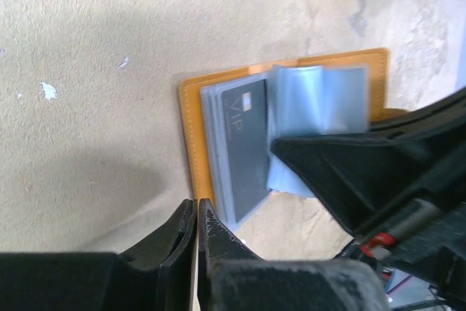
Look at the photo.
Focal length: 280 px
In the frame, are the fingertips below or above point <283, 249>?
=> Above.
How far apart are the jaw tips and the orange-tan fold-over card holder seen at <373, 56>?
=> 148 mm.
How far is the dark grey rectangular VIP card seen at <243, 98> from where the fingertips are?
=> 71 mm.
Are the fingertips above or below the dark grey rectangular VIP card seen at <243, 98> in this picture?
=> Below.
